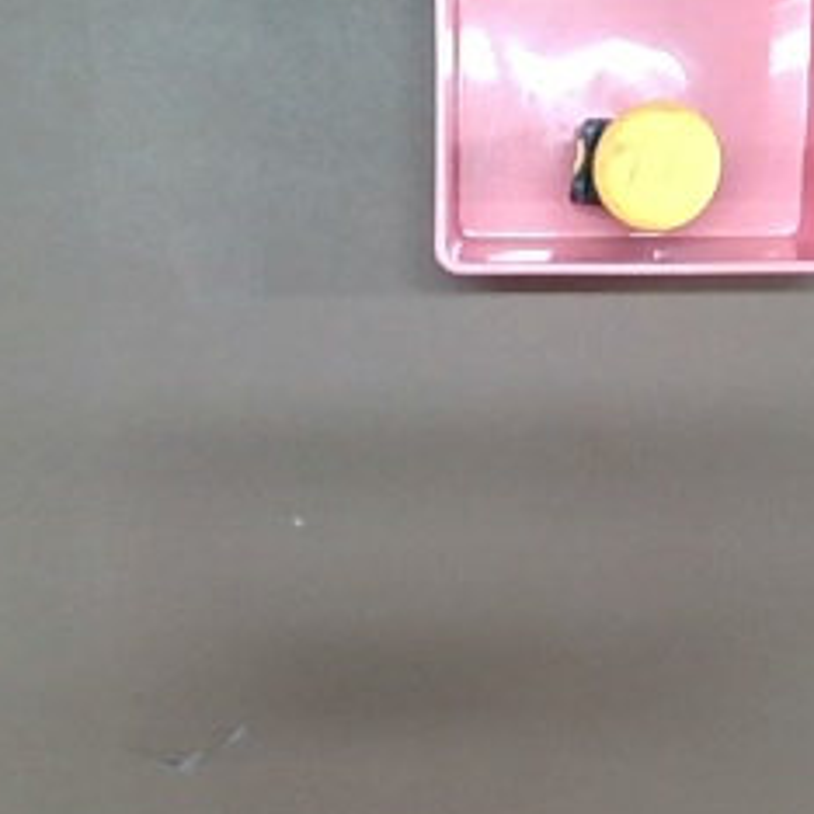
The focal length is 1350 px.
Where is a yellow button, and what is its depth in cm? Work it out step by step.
Position in the image: (662, 144)
Opposite edges: (593, 165), (718, 165)
Span in pixels = 718 - 593 = 125 px
Physical span ~ 3.9 cm
Depth = focal length * physical span / span in pixels = 1350 * 3.9 / 125 = 42.1 cm
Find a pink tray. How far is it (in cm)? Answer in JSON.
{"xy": [753, 19], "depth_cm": 47.8}
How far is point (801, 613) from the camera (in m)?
0.528
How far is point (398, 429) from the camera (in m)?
0.515
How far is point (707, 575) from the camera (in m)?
0.526
